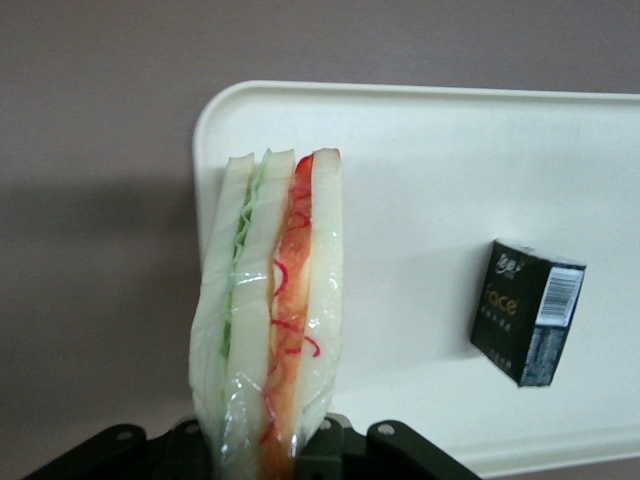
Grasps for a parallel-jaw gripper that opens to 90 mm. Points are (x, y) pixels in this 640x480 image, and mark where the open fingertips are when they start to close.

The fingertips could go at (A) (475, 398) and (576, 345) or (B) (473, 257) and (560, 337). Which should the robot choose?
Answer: B

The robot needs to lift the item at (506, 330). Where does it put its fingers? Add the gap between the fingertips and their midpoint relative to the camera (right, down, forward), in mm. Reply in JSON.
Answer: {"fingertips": [[488, 370], [564, 250]], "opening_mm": 86, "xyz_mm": [123, 40, 234]}

